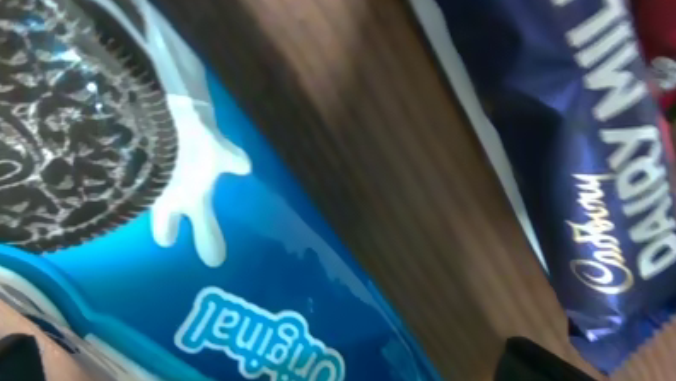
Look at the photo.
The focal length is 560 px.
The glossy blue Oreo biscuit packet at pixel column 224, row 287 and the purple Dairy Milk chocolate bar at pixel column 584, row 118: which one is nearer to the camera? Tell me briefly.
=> The glossy blue Oreo biscuit packet is the nearer one.
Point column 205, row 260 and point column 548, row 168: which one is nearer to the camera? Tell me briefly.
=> Point column 205, row 260 is the nearer one.
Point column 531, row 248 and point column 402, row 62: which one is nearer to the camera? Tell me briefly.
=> Point column 402, row 62 is the nearer one.
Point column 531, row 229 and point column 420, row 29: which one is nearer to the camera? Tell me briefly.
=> Point column 420, row 29 is the nearer one.
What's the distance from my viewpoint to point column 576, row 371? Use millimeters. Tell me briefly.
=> Around 84 mm.
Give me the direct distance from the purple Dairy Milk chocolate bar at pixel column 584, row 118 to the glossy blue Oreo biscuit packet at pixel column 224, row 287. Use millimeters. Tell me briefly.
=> Somewhere around 65 mm.
